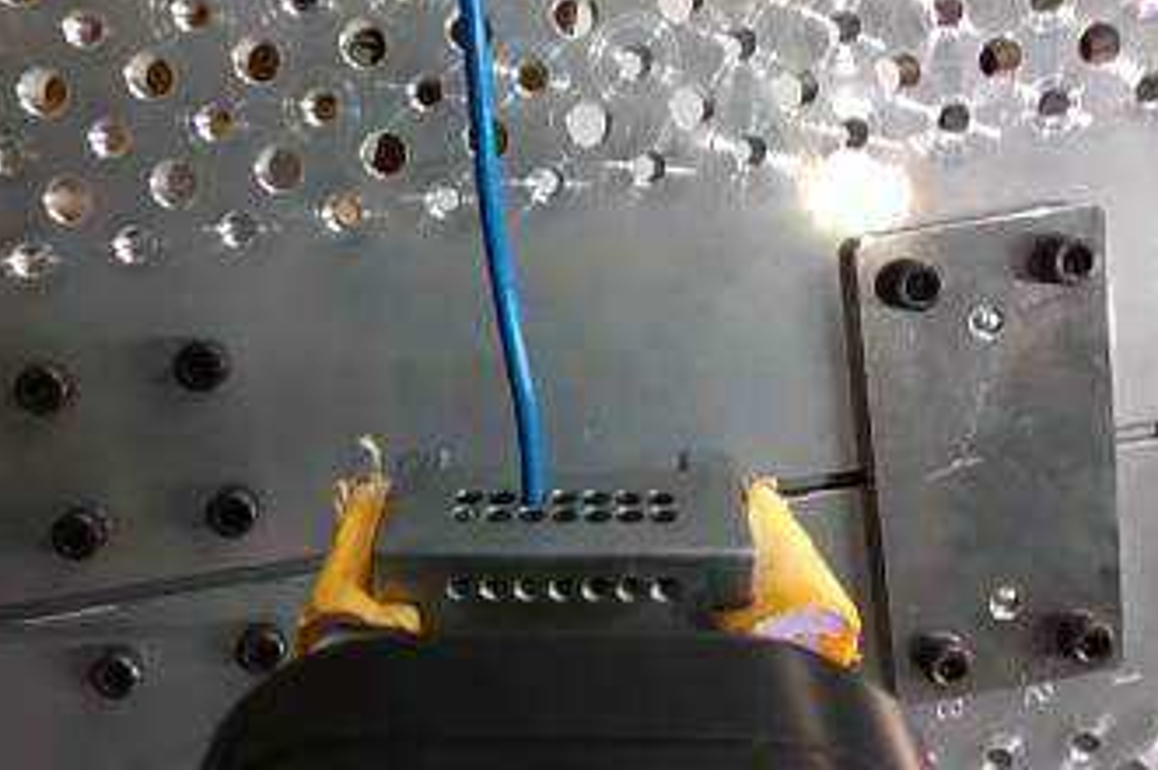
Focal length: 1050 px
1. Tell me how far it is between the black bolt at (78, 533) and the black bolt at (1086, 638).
0.210 meters
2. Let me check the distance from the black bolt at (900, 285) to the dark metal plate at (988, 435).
0.039 meters
